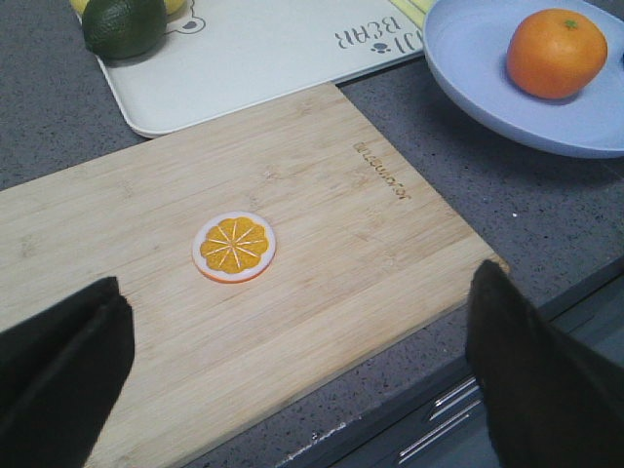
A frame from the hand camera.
From where the picture was taken, point x=201, y=89 is about 463mm away.
From where the picture was taken, point x=370, y=239 is about 340mm away.
From where the picture was taken, the plate at x=478, y=68 is about 459mm away.
From where the picture was taken, point x=324, y=142 is about 401mm away.
From where the picture was taken, point x=97, y=114 is about 437mm away.
From where the picture was taken, point x=426, y=144 is about 414mm away.
